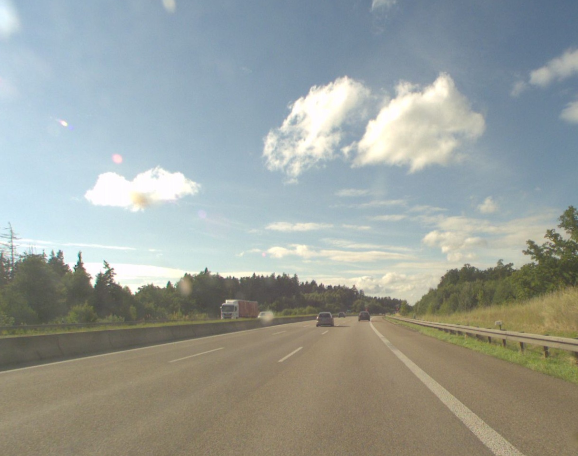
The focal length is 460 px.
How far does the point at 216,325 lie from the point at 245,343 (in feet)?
46.9

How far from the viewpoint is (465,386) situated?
327 inches

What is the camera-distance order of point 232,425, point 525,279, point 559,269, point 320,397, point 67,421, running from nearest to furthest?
1. point 232,425
2. point 67,421
3. point 320,397
4. point 559,269
5. point 525,279

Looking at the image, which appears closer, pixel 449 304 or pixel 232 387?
pixel 232 387

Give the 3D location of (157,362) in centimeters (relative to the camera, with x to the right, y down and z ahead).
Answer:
(-407, 418, 1457)

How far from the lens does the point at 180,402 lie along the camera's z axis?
7900mm

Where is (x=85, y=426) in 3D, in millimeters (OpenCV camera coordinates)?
(-2719, 2659, 6236)

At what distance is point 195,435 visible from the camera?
18.3 ft

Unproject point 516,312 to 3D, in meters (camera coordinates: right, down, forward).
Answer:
(13.57, 4.83, 25.77)

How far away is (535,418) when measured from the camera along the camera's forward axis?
563 centimetres

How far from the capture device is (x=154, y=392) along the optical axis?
881cm

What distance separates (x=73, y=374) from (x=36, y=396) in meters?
3.11

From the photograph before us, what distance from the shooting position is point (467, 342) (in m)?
18.3

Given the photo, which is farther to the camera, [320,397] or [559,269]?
[559,269]

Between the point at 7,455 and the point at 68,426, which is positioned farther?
the point at 68,426

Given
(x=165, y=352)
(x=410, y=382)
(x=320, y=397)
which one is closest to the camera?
(x=320, y=397)

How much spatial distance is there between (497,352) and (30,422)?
41.9ft

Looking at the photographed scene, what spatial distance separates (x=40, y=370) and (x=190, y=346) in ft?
27.7

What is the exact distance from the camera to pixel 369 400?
24.1 feet

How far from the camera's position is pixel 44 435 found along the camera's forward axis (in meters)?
5.83

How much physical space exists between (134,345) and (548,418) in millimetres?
19957

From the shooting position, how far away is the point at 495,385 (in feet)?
27.5

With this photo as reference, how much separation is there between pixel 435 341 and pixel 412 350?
18.1ft
